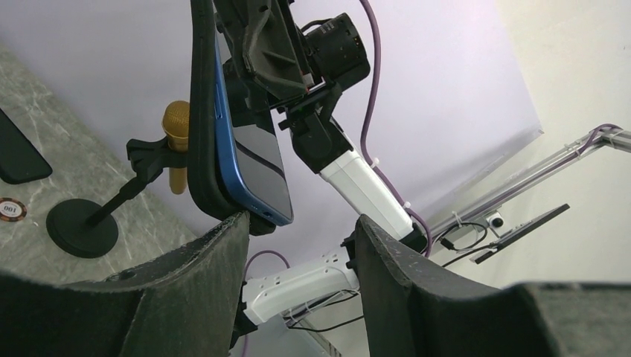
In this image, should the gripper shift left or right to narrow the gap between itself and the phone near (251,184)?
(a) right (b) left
b
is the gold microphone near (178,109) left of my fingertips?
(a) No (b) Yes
b
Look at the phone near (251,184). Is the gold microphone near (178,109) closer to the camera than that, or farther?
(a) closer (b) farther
b
